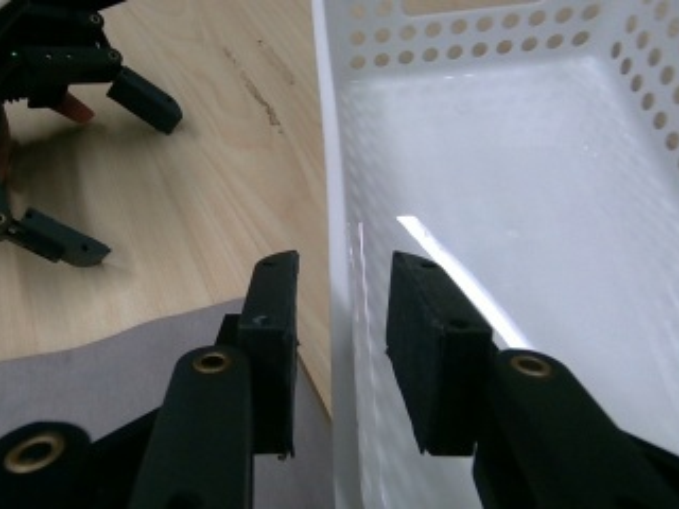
**Please report the distance between the lens and the surface at (442, 232).**
The camera is 227 millimeters from the surface at (442, 232).

**Tell which is farther away: the surface at (3, 206) or the surface at (518, 363).**
The more distant is the surface at (3, 206).

**distance camera the surface at (380, 399)**
I'd say 188 millimeters.

